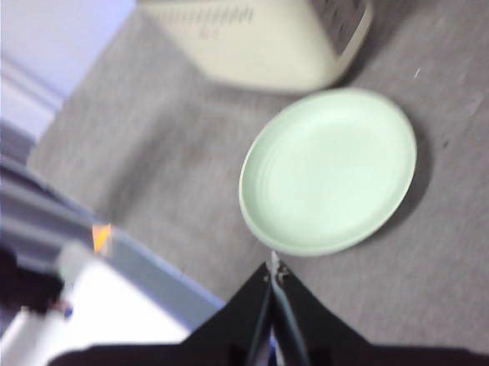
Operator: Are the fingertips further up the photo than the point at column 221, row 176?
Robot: no
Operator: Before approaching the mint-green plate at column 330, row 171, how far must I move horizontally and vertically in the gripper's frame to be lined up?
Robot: right 2.6 in, down 2.0 in
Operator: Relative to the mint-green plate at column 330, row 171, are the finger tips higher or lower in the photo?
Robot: lower
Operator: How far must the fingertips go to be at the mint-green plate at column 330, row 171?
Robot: 11.8 in
